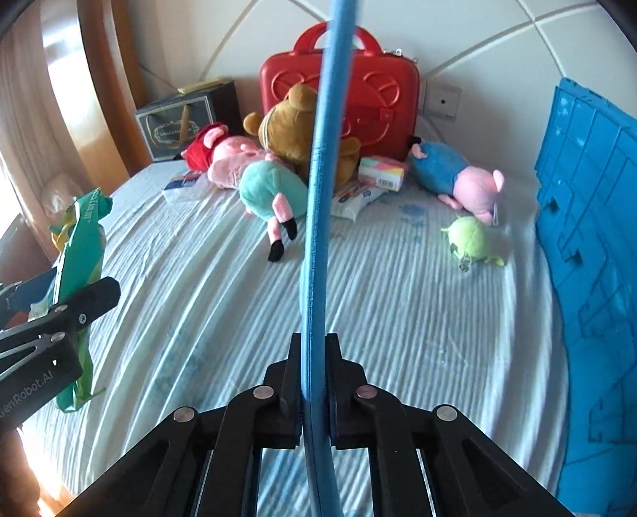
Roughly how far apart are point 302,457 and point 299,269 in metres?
0.228

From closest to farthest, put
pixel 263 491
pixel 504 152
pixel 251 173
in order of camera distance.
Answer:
pixel 263 491 < pixel 251 173 < pixel 504 152

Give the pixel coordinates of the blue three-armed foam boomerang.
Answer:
(320, 197)

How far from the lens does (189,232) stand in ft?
1.321

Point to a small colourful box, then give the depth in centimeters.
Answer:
[380,171], 39.7 centimeters

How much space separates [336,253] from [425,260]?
0.412 ft

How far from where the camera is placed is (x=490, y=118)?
455mm

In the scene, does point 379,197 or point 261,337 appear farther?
point 379,197

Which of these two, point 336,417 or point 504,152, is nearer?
point 336,417

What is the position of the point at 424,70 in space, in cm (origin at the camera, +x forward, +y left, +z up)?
(43.3, -23.7, 42.6)

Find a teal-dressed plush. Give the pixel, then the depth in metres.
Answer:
(265,188), 0.341 metres

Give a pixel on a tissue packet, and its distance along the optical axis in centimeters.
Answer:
[353,201], 39.0 centimeters

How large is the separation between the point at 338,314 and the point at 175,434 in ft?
0.847

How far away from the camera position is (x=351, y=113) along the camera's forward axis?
1.350 feet

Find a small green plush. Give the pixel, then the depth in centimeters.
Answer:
(471, 239), 31.1 centimeters

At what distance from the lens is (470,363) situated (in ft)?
0.791

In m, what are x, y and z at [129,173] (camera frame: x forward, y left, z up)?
(0.678, 0.638, 0.302)

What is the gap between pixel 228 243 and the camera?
376 mm

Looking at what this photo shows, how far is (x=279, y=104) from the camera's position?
0.334m

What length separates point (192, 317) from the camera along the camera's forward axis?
29.5 cm

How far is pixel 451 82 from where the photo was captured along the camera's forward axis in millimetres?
430

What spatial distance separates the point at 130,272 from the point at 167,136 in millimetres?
409

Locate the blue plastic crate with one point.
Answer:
(601, 247)
